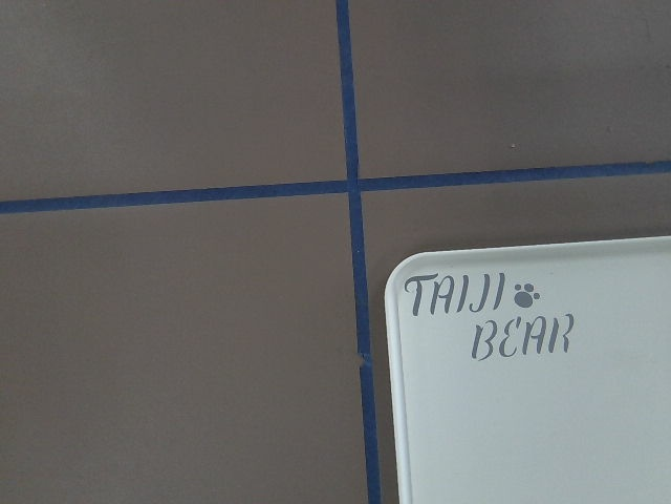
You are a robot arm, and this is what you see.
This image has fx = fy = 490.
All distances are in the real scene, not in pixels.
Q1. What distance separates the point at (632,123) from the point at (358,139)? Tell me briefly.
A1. approx 0.220 m

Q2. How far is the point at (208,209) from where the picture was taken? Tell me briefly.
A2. Around 0.384 m.

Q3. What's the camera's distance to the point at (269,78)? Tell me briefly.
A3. Maybe 0.389 m.

